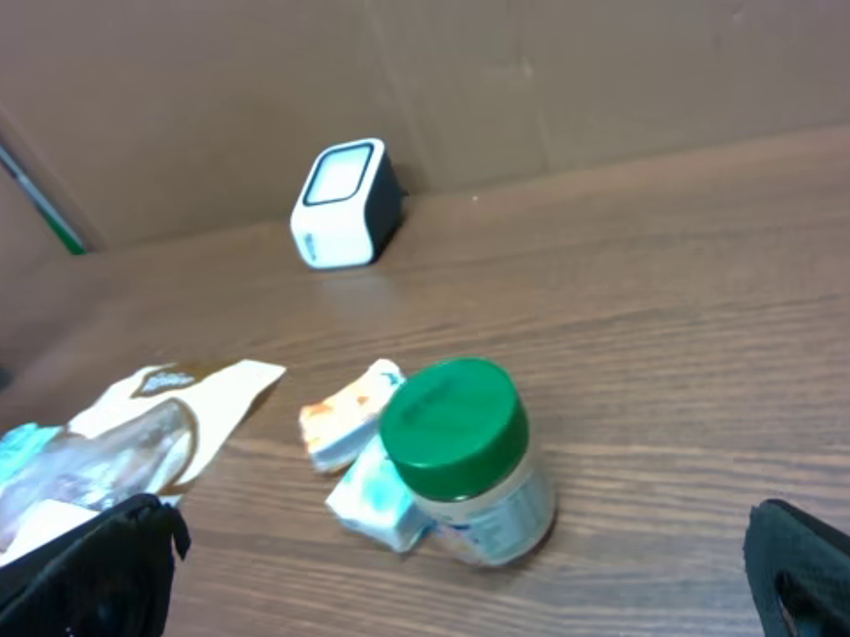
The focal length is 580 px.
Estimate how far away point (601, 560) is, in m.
0.267
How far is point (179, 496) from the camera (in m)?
0.390
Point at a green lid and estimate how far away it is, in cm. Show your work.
Pixel: (452, 422)
Endpoints: (394, 460), (517, 399)
Size in pixels = √((517 − 394)² + (460 − 399)²) = 137 px
Actual size ≈ 5.9 cm
Distance = focal length × actual size / size in pixels = 580 × 5.9 / 137 = 25.0 cm
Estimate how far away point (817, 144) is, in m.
0.509
